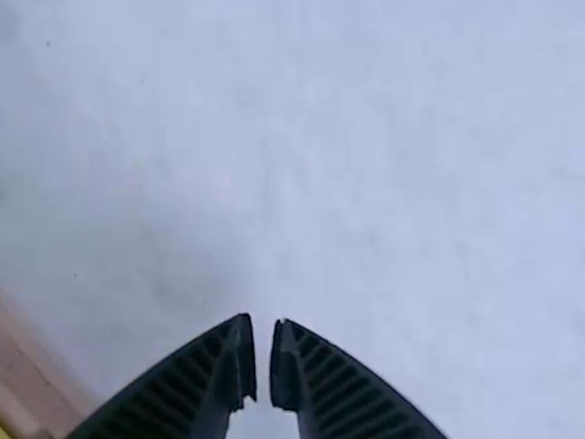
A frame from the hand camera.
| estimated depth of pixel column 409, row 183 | 12.9cm. |
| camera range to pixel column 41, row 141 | 13.2cm. |
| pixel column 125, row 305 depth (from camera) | 14.0cm. |
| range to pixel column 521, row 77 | 12.4cm. |
